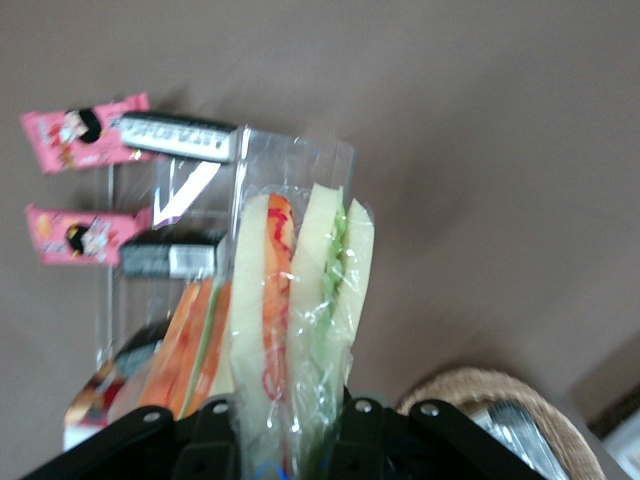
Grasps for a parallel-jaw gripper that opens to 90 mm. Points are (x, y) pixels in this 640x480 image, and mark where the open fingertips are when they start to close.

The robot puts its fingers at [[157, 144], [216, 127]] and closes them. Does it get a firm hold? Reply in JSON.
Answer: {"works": false, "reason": "too_narrow"}

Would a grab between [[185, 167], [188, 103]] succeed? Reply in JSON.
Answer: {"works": true}

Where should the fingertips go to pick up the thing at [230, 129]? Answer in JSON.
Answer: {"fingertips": [[190, 171], [194, 100]]}

